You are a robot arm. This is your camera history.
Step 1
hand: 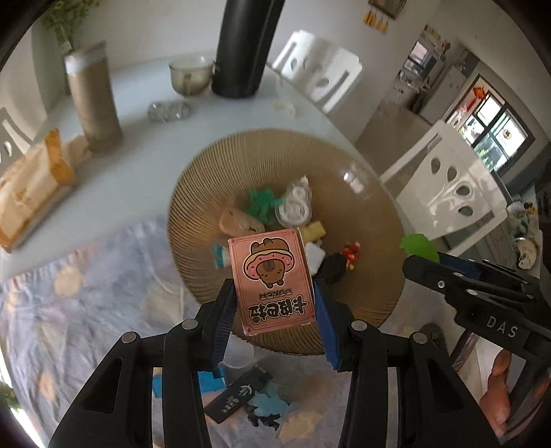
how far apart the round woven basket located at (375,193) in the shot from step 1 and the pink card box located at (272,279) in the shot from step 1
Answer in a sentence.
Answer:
The pink card box located at (272,279) in the shot from step 1 lies at a distance from the round woven basket located at (375,193) in the shot from step 1 of about 224 mm.
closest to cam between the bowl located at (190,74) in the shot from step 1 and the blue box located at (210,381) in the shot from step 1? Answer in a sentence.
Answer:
The nearer to the camera, of the bowl located at (190,74) in the shot from step 1 and the blue box located at (210,381) in the shot from step 1, is the blue box.
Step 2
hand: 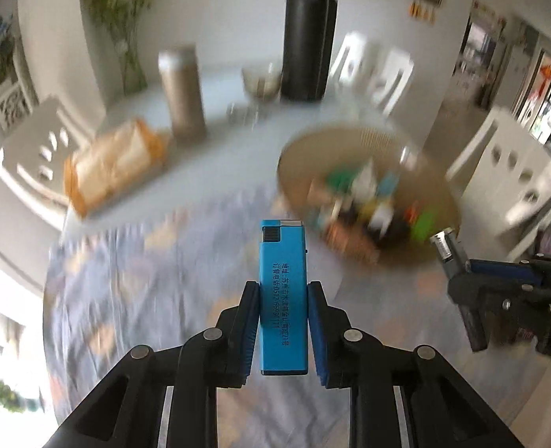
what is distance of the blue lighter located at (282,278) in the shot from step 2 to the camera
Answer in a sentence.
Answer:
Along the camera's viewing axis, the blue lighter located at (282,278) in the shot from step 2 is 119 mm out.
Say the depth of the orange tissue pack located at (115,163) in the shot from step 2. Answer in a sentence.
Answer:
From where the picture was taken, the orange tissue pack located at (115,163) in the shot from step 2 is about 325 mm away.
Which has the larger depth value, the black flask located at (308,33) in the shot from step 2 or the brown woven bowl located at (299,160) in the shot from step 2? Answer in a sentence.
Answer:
Of the black flask located at (308,33) in the shot from step 2 and the brown woven bowl located at (299,160) in the shot from step 2, the camera is farther from the black flask.
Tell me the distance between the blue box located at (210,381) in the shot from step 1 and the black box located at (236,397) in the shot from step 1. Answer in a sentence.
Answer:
The blue box located at (210,381) in the shot from step 1 and the black box located at (236,397) in the shot from step 1 sit about 30 mm from each other.
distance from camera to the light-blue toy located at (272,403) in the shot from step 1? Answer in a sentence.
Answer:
The z-distance from the camera to the light-blue toy located at (272,403) in the shot from step 1 is 148 mm.
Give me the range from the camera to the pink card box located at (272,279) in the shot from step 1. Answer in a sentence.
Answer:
Relative to the camera, the pink card box located at (272,279) in the shot from step 1 sits at a depth of 105 mm.
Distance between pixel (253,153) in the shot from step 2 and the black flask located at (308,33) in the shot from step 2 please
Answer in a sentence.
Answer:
Pixel (253,153) in the shot from step 2 and the black flask located at (308,33) in the shot from step 2 sit about 303 mm from each other.
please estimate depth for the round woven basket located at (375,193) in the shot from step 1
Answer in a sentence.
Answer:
The distance between the lens and the round woven basket located at (375,193) in the shot from step 1 is 262 mm.
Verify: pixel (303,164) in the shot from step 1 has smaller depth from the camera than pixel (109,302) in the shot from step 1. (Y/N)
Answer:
N.
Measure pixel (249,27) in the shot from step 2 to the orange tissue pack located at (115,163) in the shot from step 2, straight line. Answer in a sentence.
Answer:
The distance of pixel (249,27) in the shot from step 2 from the orange tissue pack located at (115,163) in the shot from step 2 is about 757 mm.
